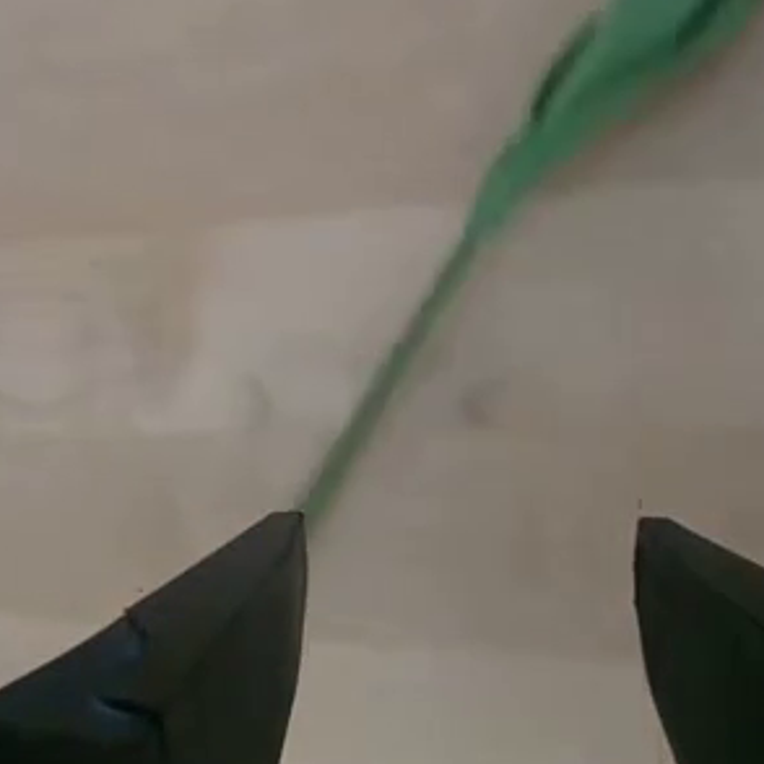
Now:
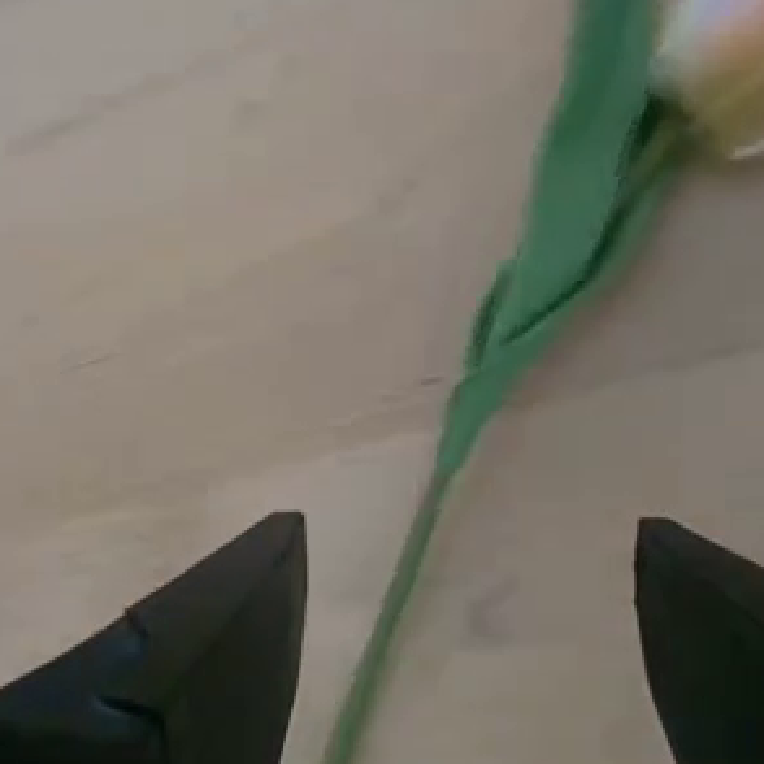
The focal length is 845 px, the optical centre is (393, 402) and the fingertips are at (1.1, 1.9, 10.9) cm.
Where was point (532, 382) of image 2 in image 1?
[580, 163]
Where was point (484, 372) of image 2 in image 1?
[540, 131]
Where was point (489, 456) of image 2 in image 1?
[514, 238]
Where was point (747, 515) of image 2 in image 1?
out of view
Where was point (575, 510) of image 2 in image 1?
[593, 313]
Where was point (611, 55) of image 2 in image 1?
out of view
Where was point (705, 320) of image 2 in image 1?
out of view
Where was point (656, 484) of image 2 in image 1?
[684, 300]
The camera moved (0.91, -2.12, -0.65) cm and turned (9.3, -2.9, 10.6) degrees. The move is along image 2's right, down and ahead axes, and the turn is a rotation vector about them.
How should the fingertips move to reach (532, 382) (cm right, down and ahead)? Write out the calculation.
In image 1: (580, 163)
Lens distortion: small
Corrected for the turn = (580, 163) rotated by (-9.3, 2.9, -10.6) degrees = (584, 270)
Parallax in y = 270 - 382 = -112 px
Pixels from centre = 270 - 402 = -132 px
Depth = (focal length * move down - pixels from centre * move ahead) / parallax = (845 * (-2.12) - (-132) * (-0.65)) / (-112) = (-1791.4 - 85.8) / (-112) = -1877.2 / (-112) = 16.8 cm
Right of the camera = (x - centre x) * depth / focal length = (532 - 393) * 16.8 / 845 = 2.8 cm
Down from the camera = (y - centre y) * depth / focal length = (382 - 402) * 16.8 / 845 = -0.4 cm
From the fingertips = (right, down, depth) - fingertips = (2.8, -0.4, 16.8) - (1.1, 1.9, 10.9) = (1.7, -2.3, 5.9) cm
Would closing now pinch that exact spot? no
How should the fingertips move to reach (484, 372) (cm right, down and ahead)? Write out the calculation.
In image 1: (540, 131)
Lens distortion: small
Corrected for the turn = (540, 131) rotated by (-9.3, 2.9, -10.6) degrees = (539, 248)
Parallax in y = 248 - 372 = -124 px
Pixels from centre = 248 - 402 = -154 px
Depth = (focal length * move down - pixels from centre * move ahead) / parallax = (845 * (-2.12) - (-154) * (-0.65)) / (-124) = (-1791.4 - 100.1) / (-124) = -1891.5 / (-124) = 15.3 cm
Right of the camera = (x - centre x) * depth / focal length = (484 - 393) * 15.3 / 845 = 1.6 cm
Down from the camera = (y - centre y) * depth / focal length = (372 - 402) * 15.3 / 845 = -0.5 cm
From the fingertips = (right, down, depth) - fingertips = (1.6, -0.5, 15.3) - (1.1, 1.9, 10.9) = (0.5, -2.4, 4.4) cm
Would closing now pinch that exact spot? no
